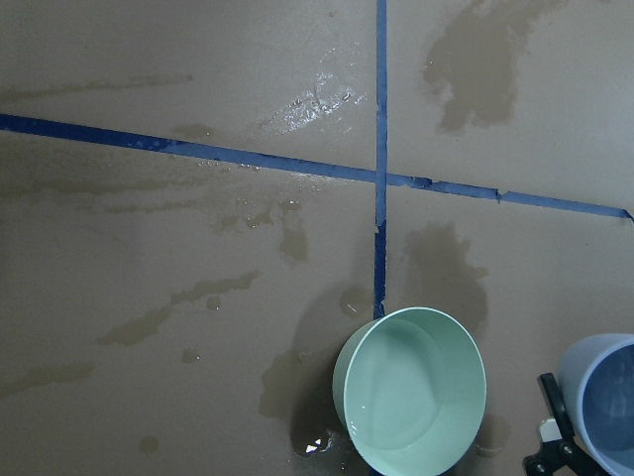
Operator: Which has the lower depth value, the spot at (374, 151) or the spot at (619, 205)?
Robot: The spot at (374, 151).
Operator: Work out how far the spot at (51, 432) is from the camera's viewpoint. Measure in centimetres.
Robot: 27.5 centimeters.
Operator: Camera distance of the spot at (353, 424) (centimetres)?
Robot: 34.1 centimeters.
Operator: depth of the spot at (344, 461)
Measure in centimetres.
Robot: 34.4 centimeters.
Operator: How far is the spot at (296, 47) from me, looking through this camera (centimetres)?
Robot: 36.2 centimeters.
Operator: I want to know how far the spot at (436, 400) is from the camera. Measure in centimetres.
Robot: 36.7 centimeters.
